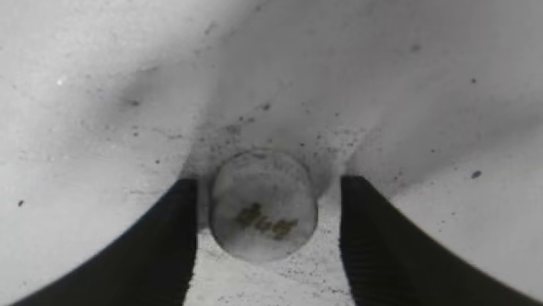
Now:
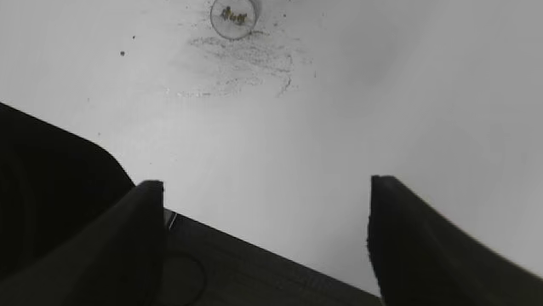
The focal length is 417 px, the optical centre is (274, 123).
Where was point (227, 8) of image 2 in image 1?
[254, 206]
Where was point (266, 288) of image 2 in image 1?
hidden
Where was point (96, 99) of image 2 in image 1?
out of view
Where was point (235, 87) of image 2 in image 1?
[234, 303]
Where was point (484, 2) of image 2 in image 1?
out of view
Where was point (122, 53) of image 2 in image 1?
out of view
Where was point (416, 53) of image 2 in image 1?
out of view
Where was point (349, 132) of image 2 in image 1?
out of view
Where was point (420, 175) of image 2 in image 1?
out of view
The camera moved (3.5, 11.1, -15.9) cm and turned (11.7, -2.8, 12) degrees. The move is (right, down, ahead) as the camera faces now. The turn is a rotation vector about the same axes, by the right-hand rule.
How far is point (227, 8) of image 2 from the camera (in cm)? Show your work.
Same point in image 1: (254, 206)
Lens distortion: small
Without the rotation = (254, 206) rotated by (-11.7, 2.8, -12) degrees = (302, 299)
Shift in y = 299 − 8 = 291 px
Pixels from centre = 299 − 123 = 176 px
Depth = (focal length × move down − pixels from centre × move ahead) / shift = (417 × 11.1 − 176 × (-15.9)) / 291 = (4628.7 − (-2798.4)) / 291 = 7427.1 / 291 = 25.5 cm
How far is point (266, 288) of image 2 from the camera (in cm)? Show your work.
Same point in image 1: hidden, so can't triangulate
Depth ≈ 115.5 cm
